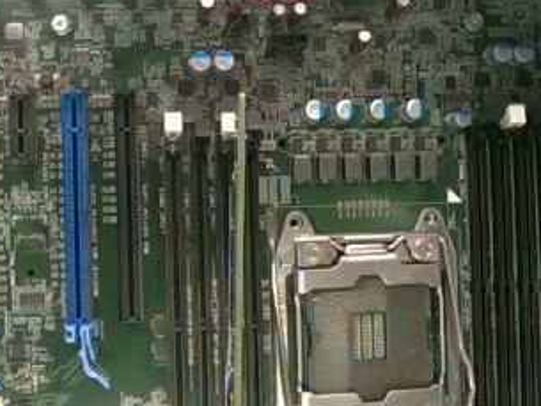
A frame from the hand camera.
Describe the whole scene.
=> A green circuit board fills the view, covered in small electronic components. A metal-framed processor socket sits towards the lower right, with dark memory slots on both sides of it. On the left there is a bright blue expansion slot with a latch at its lower end, next to a black slot.
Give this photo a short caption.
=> Computer motherboard seen from above
Are the camera and the motherboard at 34,380 less than 650 millimetres apart? Answer yes or no.
=> Yes.
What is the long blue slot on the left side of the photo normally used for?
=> Plugging in an expansion card
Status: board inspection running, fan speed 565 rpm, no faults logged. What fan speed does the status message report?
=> 565 rpm
Quick one: depth of the CPU socket at 366,327?
=> Approximately 289 millimetres.
